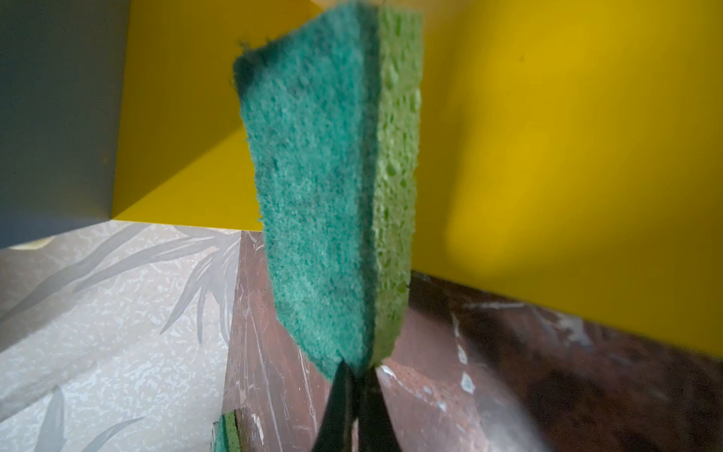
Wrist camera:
Prompt: Which one is deeper in the image, the point at x=521, y=100 or the point at x=121, y=382?
Response: the point at x=121, y=382

Prompt: Work out how far the point at x=422, y=304 is from the camera's viewpoint. (in meters)
Response: 0.120 m

Prompt: In this picture, how far from the camera is the green sponge at x=325, y=196 in meters?
Response: 0.078 m

Prompt: Let me check the distance from the green sponge at x=325, y=196 to the point at x=221, y=438. (in meters)
Response: 0.465 m

Prompt: Report the depth value at the point at x=331, y=431. (in meters)
Response: 0.063 m

Prompt: Relative to the camera, is the point at x=267, y=78 nearer than the point at x=252, y=281? Return a boolean.
Response: true

